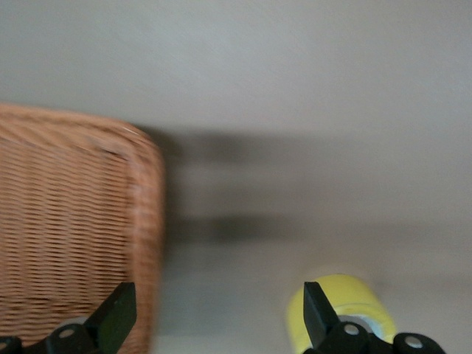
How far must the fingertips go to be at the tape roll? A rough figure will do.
Measured from the fingertips, the tape roll is 177 mm away.
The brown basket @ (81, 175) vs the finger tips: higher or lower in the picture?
In the picture, the brown basket @ (81, 175) appears higher than the finger tips.
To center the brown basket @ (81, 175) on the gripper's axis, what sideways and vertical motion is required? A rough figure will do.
For a straight-on approach to the brown basket, shift the end effector 142 mm to the left and 57 mm up.
